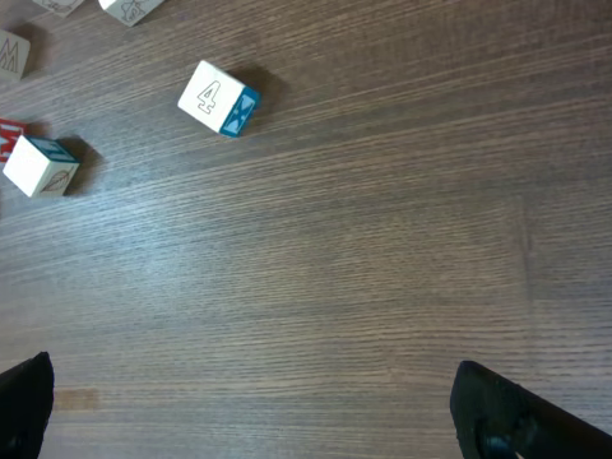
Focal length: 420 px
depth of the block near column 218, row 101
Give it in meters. The distance between the lens and the block near column 218, row 101 is 0.229 meters.
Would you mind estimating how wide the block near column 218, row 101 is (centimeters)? The true width of the block near column 218, row 101 is 4.0 centimeters.
